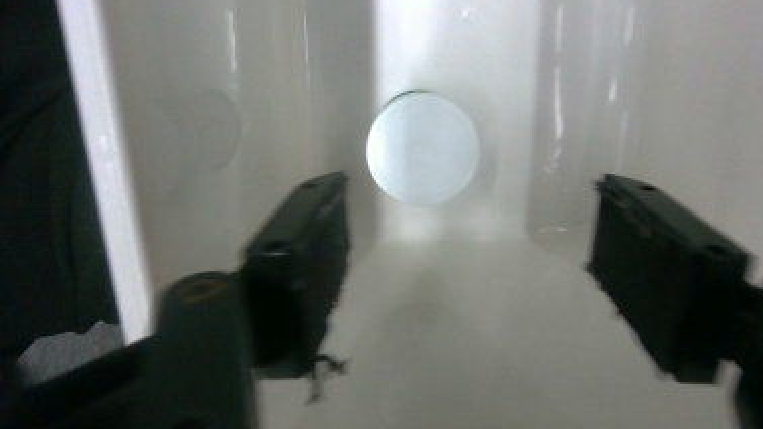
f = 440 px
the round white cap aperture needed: 4.3 centimeters.
